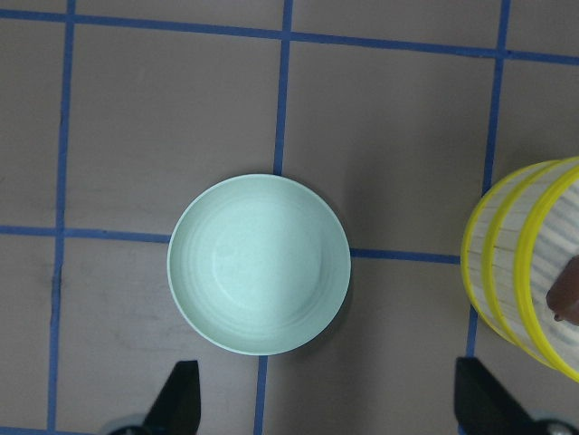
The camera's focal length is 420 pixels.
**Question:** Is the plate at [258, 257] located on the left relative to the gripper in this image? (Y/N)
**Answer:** Y

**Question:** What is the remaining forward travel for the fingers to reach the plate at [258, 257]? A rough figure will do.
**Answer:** 32cm

